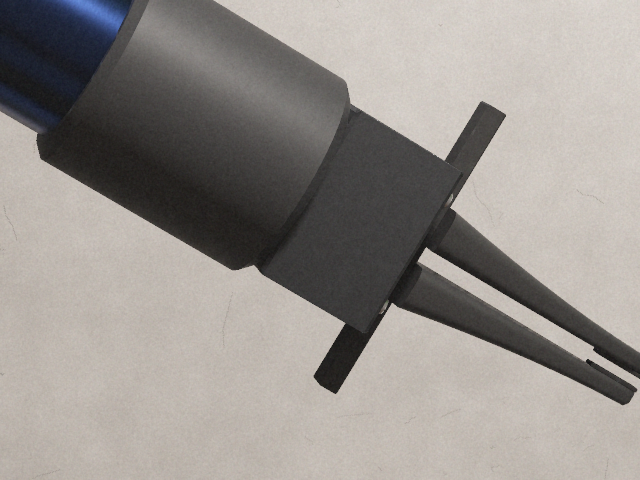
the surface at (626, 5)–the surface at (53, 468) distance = 0.273 m.
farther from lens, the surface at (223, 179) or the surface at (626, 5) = The surface at (626, 5).
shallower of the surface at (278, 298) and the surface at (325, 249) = The surface at (325, 249).
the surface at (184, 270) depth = 1.009 m.
